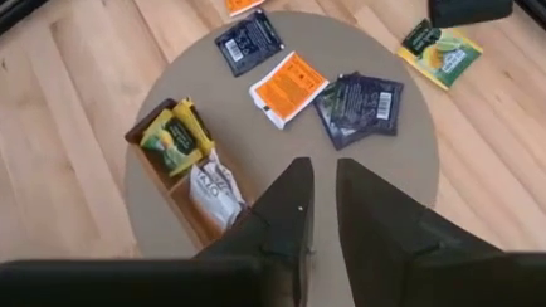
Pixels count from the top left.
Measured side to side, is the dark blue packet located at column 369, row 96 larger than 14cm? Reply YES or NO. NO.
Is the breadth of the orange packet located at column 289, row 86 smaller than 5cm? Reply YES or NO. NO.
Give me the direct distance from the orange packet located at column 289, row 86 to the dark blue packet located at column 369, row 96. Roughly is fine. 10cm.
